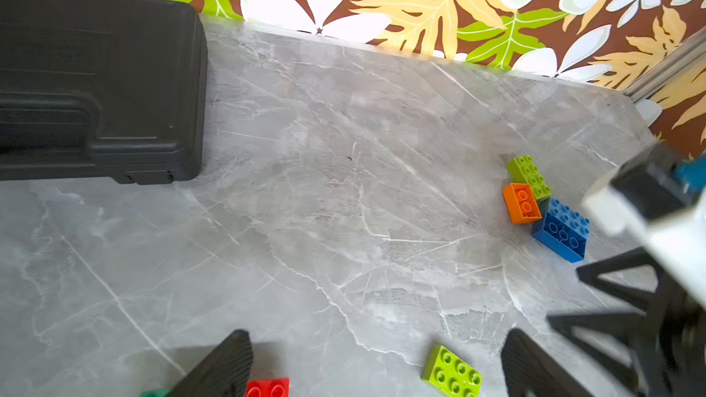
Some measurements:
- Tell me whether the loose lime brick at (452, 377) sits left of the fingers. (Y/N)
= N
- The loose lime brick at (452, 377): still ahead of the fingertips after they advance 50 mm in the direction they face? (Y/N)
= Y
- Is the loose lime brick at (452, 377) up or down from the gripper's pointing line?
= down
